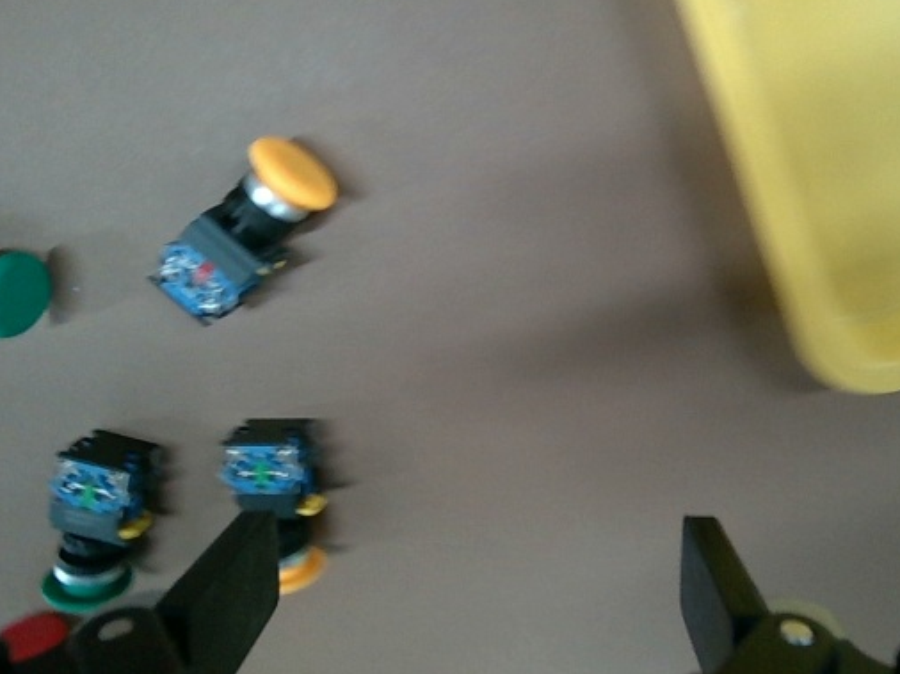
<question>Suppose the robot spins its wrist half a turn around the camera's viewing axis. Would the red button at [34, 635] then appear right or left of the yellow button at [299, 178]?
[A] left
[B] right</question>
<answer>B</answer>
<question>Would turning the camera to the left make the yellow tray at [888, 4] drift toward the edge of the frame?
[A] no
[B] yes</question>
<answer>B</answer>
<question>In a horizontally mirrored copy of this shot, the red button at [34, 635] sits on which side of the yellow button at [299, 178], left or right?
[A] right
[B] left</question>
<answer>A</answer>
